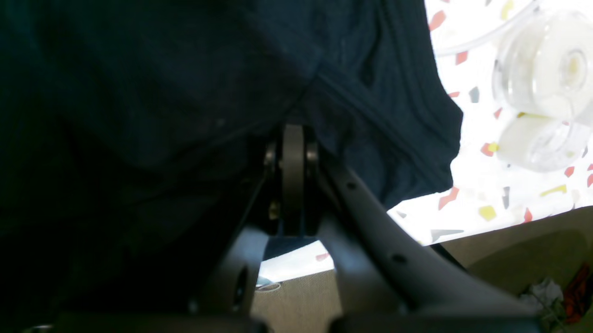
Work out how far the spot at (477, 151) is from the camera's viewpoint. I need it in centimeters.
16.8 centimeters

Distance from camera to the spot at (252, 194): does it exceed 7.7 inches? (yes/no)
no

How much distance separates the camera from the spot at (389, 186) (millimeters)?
163 millimeters

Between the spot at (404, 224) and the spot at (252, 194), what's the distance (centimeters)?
13.1 centimeters

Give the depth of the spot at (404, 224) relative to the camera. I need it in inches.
6.8 inches

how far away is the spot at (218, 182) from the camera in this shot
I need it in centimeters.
14.4 centimeters

